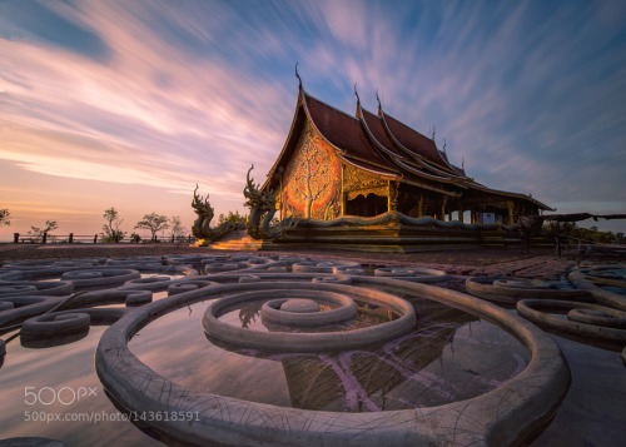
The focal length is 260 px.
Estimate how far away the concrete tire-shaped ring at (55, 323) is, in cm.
147.2
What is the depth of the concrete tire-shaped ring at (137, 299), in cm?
204.7
